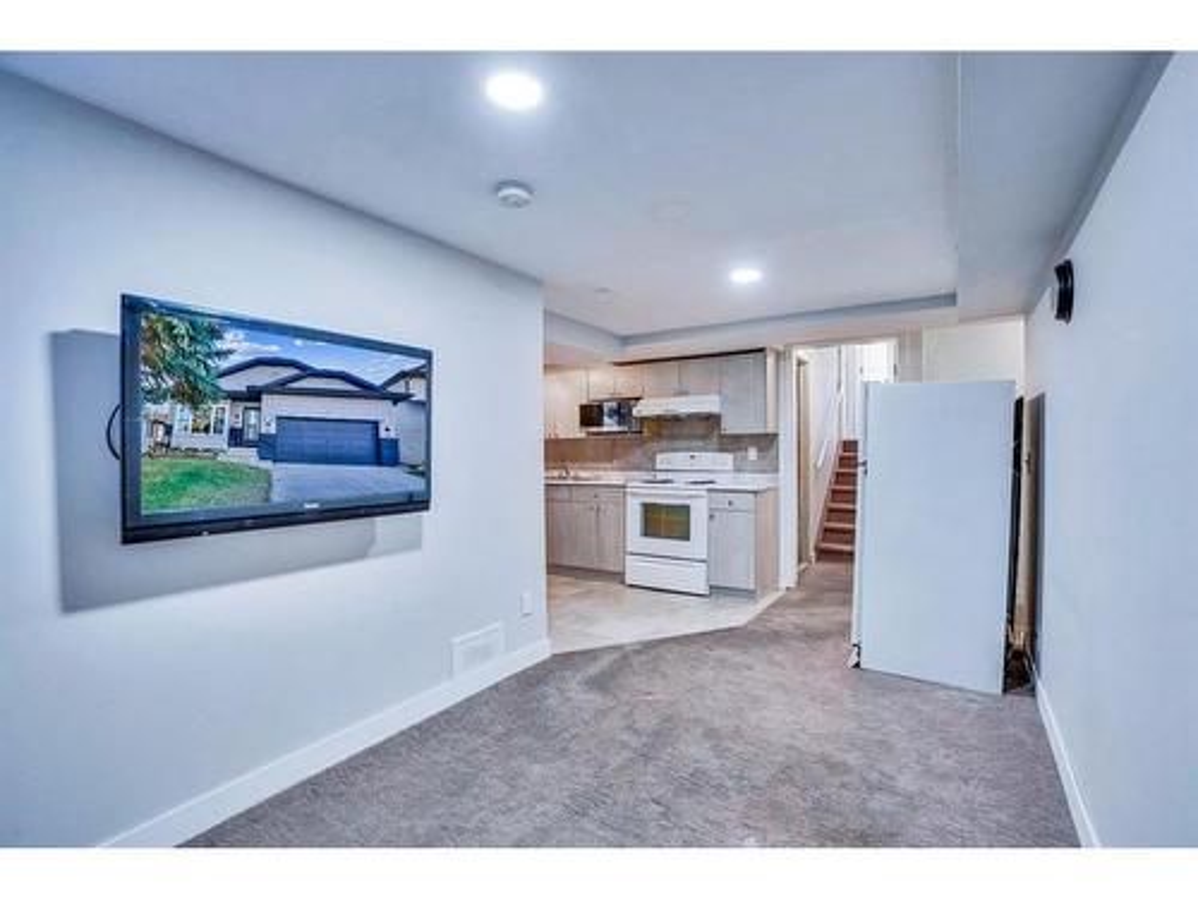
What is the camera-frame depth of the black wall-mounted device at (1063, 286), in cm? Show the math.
Edge pixels: (1064, 258), (1064, 322)
True span parallel to the image plane ≈ 22.9 cm
Span in the image = 322 − 258 = 64 px
Focal length ≈ 600 px
Depth = focal length × true span / span in the image = 600 × 22.9 / 64 = 214.7 cm
